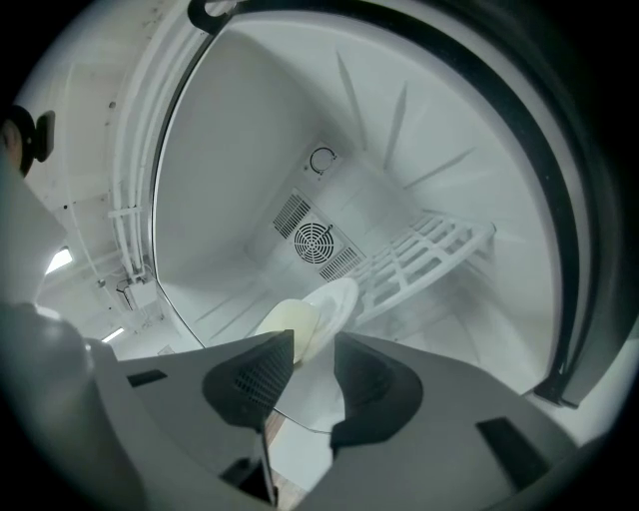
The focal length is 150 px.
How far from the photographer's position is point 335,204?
0.249 m

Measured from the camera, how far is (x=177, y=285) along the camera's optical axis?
0.713ft

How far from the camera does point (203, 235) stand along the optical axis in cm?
21.8

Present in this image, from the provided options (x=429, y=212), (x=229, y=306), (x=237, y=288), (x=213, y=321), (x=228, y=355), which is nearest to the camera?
(x=228, y=355)

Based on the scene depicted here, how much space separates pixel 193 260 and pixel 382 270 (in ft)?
1.040

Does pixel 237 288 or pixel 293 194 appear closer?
pixel 293 194

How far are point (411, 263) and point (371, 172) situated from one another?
0.167 metres

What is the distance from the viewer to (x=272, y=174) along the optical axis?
0.236 metres

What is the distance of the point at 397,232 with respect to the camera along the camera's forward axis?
0.226 meters

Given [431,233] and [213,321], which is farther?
[213,321]

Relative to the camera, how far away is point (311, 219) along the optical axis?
0.888 ft

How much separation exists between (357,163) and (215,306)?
0.357 meters

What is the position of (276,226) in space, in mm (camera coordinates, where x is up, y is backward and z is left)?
(66, -308, 85)

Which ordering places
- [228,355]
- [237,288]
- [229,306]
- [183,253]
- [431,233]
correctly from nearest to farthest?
[228,355] → [431,233] → [183,253] → [229,306] → [237,288]

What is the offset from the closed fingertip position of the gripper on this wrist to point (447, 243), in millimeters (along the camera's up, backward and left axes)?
(64, 17, -104)

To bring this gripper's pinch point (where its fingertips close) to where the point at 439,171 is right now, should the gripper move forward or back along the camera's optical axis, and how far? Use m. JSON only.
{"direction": "back", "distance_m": 0.031}

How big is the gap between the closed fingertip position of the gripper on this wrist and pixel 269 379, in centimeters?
4.4

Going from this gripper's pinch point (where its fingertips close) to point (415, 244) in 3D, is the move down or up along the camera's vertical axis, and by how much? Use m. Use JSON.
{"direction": "up", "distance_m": 0.067}

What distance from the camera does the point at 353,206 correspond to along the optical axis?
0.240 metres

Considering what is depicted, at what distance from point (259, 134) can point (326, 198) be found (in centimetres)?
14.5

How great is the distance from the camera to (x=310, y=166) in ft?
0.789

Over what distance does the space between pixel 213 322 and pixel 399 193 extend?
0.380 meters

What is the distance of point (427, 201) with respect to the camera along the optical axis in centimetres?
13.9

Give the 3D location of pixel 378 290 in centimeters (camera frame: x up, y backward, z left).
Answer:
(-2.9, -12.5, -5.5)

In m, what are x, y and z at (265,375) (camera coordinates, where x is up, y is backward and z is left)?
(-0.071, -0.074, 0.031)

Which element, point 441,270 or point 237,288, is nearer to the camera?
point 441,270

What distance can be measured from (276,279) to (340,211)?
0.732 feet
